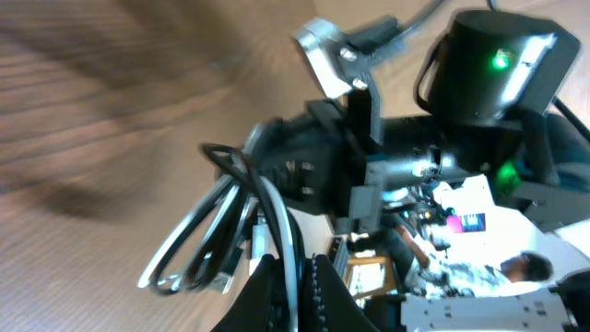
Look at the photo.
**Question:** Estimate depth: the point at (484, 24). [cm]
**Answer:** 17.0 centimetres

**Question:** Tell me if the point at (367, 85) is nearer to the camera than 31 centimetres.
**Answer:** Yes

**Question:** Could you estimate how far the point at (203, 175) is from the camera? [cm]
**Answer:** 34.1 centimetres

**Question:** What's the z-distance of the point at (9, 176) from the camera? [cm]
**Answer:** 18.7 centimetres

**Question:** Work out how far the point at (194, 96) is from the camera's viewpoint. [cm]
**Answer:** 34.4 centimetres

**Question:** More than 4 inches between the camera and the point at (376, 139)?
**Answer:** Yes

